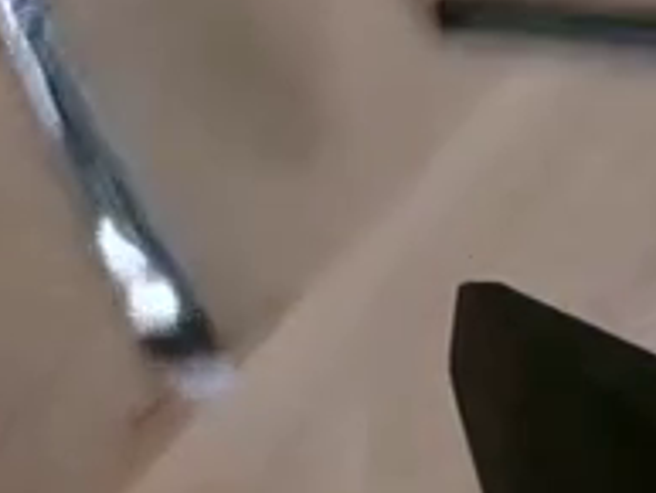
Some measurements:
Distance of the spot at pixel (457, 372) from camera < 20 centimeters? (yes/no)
yes
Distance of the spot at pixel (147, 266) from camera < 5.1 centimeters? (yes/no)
no
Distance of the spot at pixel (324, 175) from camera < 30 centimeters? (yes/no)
yes
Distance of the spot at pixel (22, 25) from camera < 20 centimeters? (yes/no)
yes
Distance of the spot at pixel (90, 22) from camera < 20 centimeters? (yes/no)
yes
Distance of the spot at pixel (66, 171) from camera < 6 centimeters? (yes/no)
no
